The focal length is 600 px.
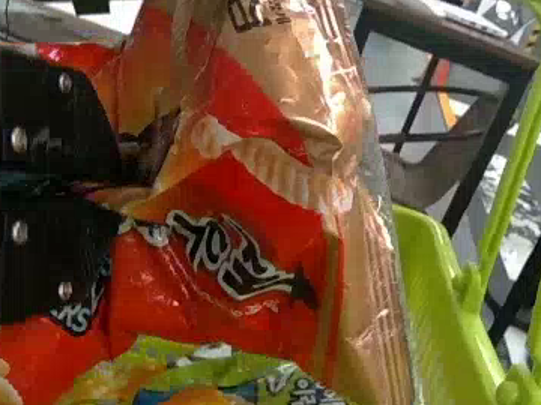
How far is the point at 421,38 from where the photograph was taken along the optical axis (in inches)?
41.09

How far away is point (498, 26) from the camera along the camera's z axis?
4.218 ft

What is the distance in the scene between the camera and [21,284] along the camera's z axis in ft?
0.453

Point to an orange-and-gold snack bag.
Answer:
(241, 233)

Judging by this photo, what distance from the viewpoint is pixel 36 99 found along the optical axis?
0.141 m

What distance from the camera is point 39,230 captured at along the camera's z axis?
0.462 ft

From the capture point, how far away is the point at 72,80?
0.492ft

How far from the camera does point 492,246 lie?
0.245 metres

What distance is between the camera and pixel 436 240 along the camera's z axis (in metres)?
0.320
